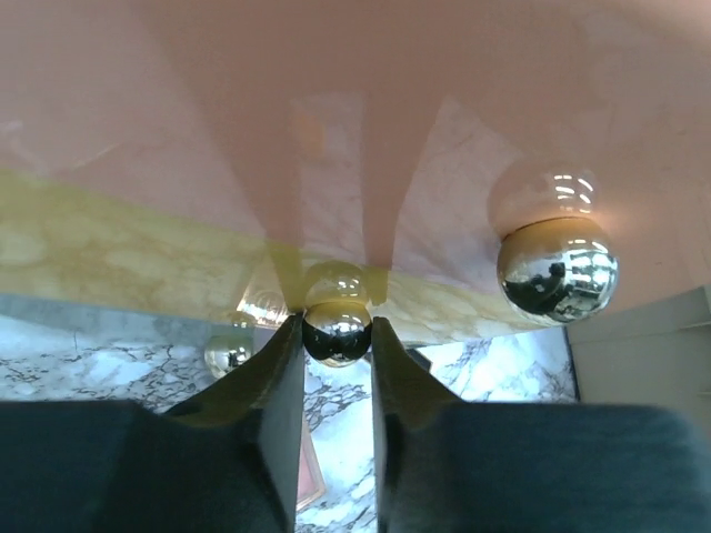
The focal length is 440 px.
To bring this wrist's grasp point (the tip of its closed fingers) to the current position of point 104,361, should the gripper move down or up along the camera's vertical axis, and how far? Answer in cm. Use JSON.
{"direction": "down", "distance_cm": 2.6}

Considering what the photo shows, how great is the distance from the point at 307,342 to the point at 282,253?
35 millimetres

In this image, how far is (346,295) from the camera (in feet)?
0.44

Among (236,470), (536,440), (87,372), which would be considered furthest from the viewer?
(87,372)

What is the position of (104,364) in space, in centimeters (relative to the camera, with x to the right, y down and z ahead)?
(-12.6, 4.6, 21.4)

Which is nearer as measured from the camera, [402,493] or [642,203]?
[402,493]

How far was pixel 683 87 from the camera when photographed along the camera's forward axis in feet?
0.21

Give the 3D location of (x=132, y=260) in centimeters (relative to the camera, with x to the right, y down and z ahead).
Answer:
(-6.3, -0.3, 12.1)

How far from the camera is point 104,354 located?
21.5 cm

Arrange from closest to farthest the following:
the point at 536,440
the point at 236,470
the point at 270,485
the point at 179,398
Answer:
the point at 536,440, the point at 236,470, the point at 270,485, the point at 179,398

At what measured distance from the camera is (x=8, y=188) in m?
0.09

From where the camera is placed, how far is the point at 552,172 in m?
0.08

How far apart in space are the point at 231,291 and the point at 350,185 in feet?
0.23

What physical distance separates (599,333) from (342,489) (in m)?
0.37

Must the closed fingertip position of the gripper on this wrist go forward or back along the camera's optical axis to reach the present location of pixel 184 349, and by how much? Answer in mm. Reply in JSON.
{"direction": "forward", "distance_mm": 91}

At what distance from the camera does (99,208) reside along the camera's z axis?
9.4 cm

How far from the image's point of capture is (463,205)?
92 mm

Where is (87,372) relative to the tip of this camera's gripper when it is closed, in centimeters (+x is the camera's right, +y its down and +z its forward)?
(-12.5, 3.0, 5.9)

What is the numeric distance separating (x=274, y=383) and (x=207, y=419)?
0.02m

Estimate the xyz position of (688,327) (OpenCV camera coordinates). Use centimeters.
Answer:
(32.2, 5.4, 42.1)

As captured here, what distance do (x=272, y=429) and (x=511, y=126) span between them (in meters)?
0.07

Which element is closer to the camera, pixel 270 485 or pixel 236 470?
pixel 236 470

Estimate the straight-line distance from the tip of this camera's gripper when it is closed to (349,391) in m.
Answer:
0.17

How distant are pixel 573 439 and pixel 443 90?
52 millimetres

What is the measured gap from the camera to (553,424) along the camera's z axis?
1.30 inches

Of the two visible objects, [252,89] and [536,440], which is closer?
[536,440]

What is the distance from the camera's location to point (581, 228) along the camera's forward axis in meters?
0.09
